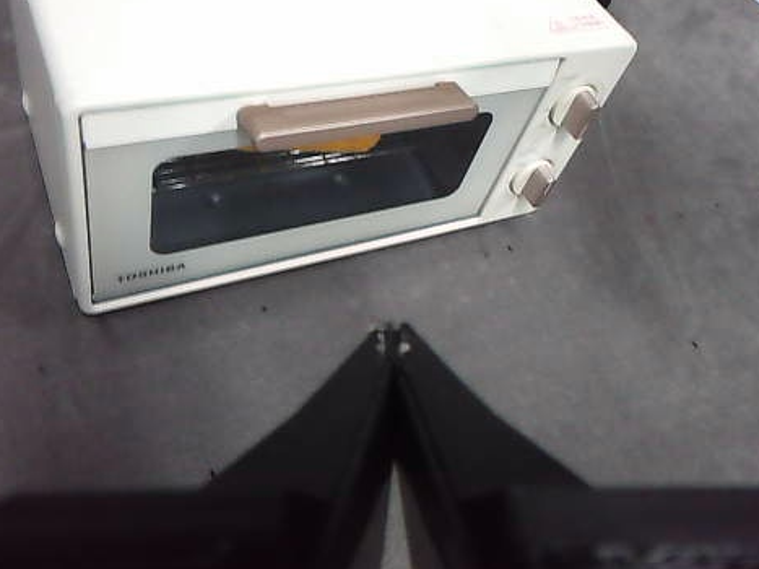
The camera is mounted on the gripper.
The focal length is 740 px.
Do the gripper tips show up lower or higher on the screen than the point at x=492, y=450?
Higher.
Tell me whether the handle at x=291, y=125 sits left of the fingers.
Yes.
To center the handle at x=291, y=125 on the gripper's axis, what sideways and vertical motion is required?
Left 5.2 centimetres, down 2.4 centimetres.
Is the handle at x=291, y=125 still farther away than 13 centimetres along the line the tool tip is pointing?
Yes.
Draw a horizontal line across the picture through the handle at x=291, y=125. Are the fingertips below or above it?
Below.
